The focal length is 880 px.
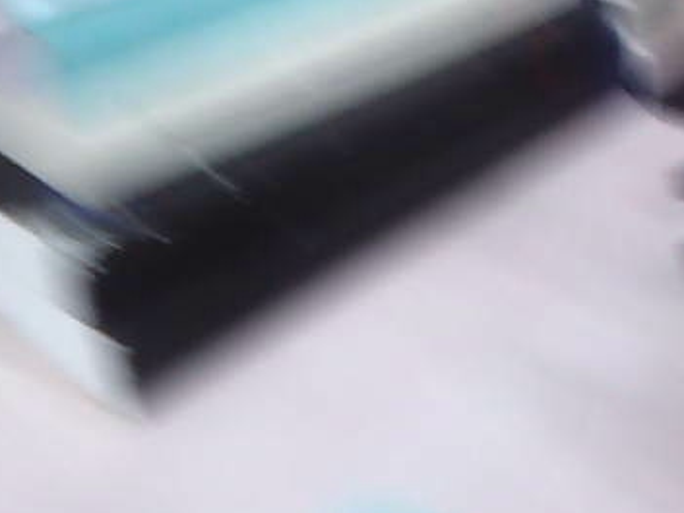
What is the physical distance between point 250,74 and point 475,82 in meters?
0.094

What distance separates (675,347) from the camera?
27.5 centimetres

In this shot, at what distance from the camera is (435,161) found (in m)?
0.322

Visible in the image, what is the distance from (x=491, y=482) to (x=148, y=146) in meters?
0.139

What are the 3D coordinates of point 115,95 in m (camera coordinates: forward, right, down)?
(0.252, -0.065, -0.046)

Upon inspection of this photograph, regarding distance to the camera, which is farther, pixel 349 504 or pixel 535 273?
pixel 535 273

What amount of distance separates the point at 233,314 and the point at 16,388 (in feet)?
0.223

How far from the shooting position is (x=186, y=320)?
10.03 inches

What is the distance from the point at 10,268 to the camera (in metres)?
0.261

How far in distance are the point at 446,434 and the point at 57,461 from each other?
0.352ft

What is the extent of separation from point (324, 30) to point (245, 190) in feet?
0.243

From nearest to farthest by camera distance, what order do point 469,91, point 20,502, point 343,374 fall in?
point 20,502 → point 343,374 → point 469,91

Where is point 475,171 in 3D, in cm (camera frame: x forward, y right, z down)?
(34.1, 5.1, -3.3)

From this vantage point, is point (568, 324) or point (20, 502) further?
point (568, 324)

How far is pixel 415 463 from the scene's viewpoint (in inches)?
9.28

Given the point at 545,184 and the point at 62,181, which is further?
the point at 545,184

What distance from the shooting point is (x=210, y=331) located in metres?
0.264

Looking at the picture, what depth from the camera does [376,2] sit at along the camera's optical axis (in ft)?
1.053

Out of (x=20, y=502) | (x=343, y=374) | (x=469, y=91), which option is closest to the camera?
(x=20, y=502)

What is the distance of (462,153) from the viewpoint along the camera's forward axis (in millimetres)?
332

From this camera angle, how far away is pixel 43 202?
248 millimetres

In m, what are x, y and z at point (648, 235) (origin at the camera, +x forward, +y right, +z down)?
(0.326, 0.111, -0.008)

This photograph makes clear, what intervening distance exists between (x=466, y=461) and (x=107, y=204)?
0.404 ft
